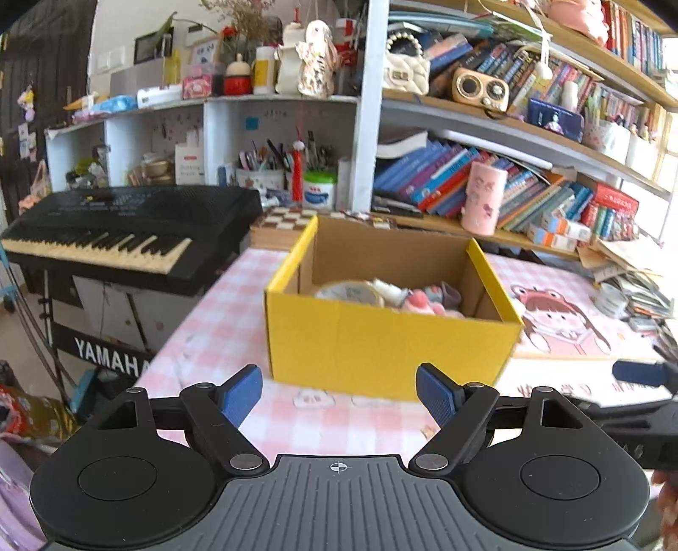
Guess how far the spot at pixel (495, 410) is from the lens. (in cm)
8.3
Guess how far the spot at pixel (145, 422) is from the lens. (in cm)
6.6
Guess how far the spot at pixel (264, 112) is from the lens. (in cm)
85.3
Guess how far the spot at pixel (337, 270) is from the lens. (in cm)
48.1
Guess how far the spot at pixel (597, 360) is from the lens. (in cm)
38.3
